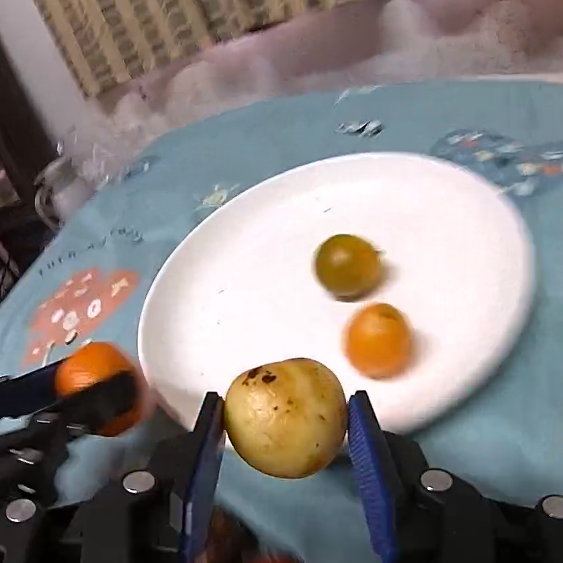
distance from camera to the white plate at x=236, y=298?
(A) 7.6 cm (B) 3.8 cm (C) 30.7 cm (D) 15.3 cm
(C)
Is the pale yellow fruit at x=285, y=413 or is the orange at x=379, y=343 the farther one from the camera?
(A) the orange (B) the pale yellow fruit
(A)
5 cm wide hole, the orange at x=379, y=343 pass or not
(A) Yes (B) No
(A)
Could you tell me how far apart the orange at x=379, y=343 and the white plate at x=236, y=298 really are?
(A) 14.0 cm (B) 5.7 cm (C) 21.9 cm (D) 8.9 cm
(A)
